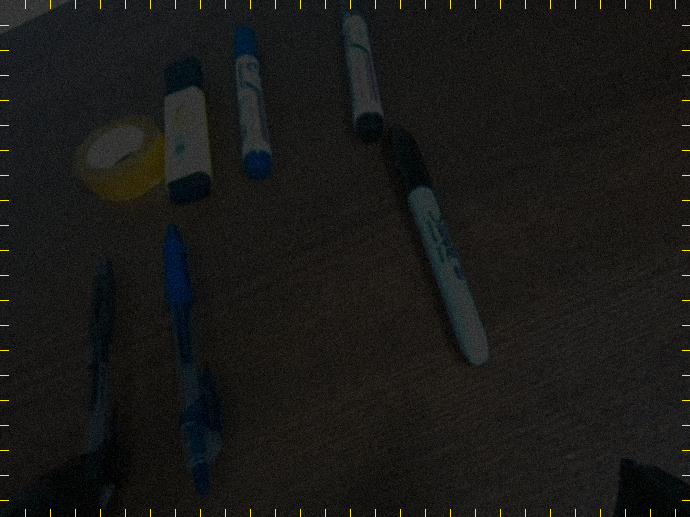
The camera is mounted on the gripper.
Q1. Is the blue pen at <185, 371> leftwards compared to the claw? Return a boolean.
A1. True

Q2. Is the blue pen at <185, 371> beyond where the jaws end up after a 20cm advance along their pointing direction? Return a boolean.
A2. False

